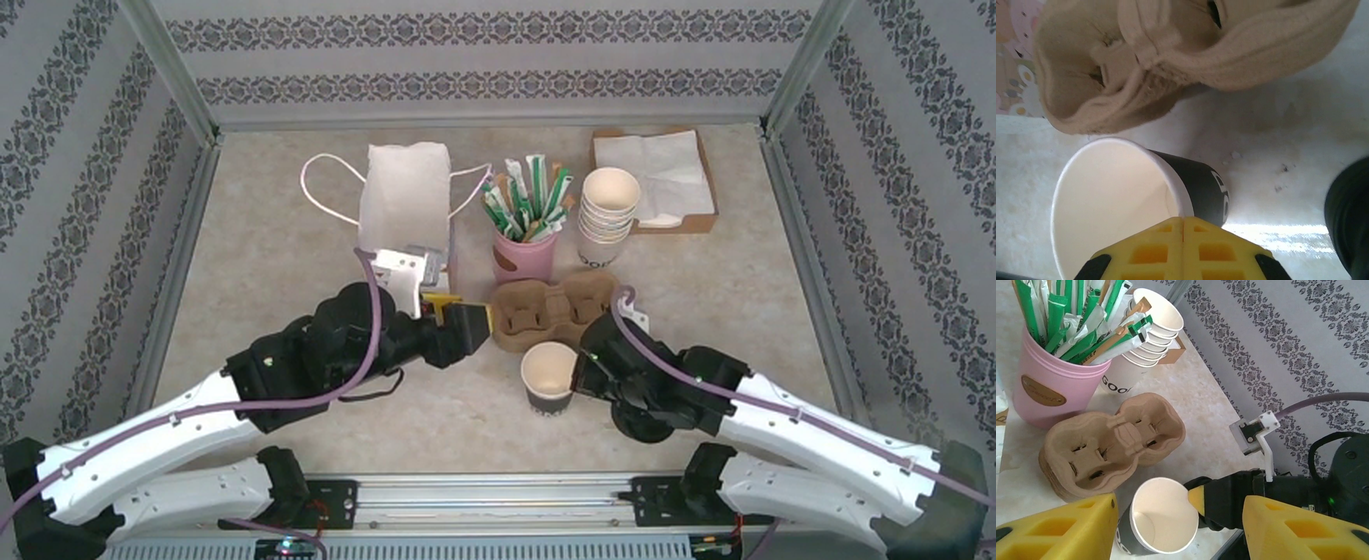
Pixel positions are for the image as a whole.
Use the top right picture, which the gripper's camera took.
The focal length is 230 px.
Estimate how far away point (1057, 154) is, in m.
0.299
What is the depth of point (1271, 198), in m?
0.186
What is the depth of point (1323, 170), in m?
0.170
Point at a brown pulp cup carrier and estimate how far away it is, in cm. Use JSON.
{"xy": [1170, 58], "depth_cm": 12.0}
